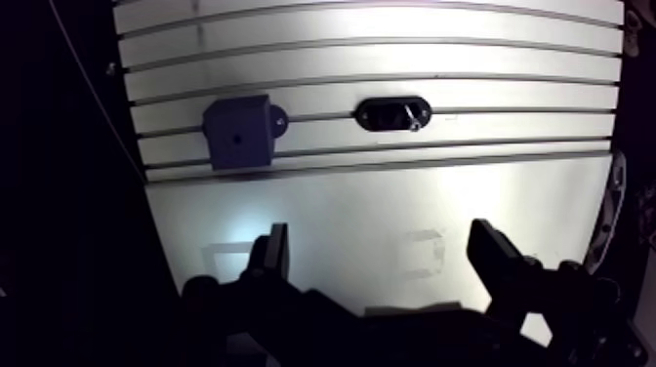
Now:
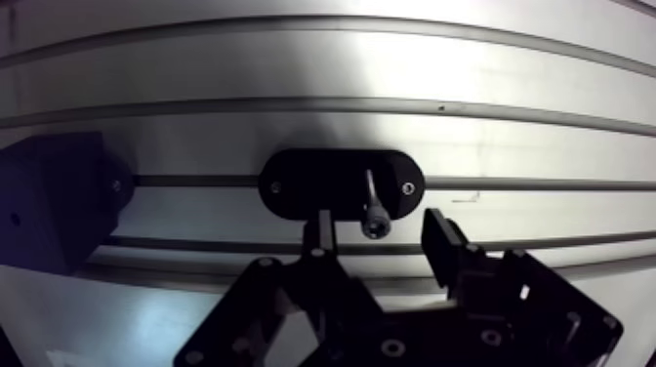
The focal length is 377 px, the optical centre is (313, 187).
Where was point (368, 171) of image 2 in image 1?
[406, 106]
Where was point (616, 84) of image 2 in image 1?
[529, 56]
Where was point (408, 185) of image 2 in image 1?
[424, 112]
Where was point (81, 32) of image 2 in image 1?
[254, 43]
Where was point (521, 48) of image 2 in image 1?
[473, 44]
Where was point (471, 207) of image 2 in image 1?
[454, 122]
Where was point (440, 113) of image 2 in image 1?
[436, 78]
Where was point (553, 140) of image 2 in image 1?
[494, 87]
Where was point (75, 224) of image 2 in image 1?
[268, 140]
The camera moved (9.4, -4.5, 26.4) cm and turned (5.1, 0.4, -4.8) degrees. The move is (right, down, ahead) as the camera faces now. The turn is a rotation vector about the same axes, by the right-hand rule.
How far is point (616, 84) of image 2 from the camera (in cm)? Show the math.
Same point in image 1: (529, 56)
Lens distortion: too large to triangulate
Estimated depth ≈ 20.7 cm
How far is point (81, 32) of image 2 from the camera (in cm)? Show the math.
Same point in image 1: (254, 43)
Lens distortion: too large to triangulate
Estimated depth ≈ 20.5 cm
